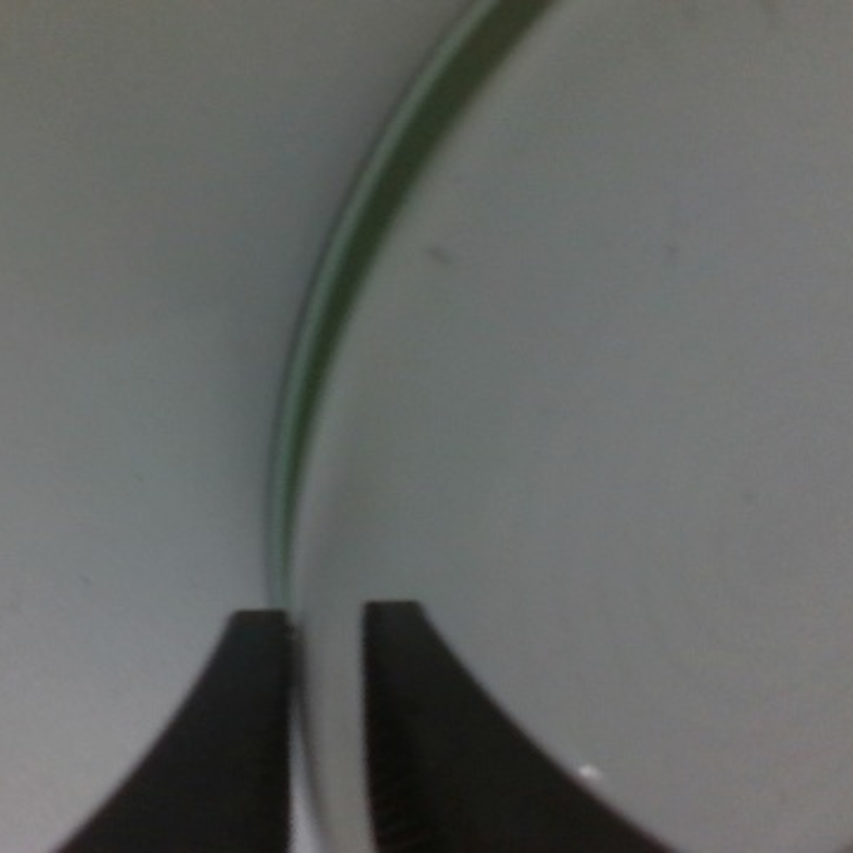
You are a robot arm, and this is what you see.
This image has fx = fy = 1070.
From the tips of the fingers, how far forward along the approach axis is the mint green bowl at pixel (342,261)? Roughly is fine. 0.05 metres
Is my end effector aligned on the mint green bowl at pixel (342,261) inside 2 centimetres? No
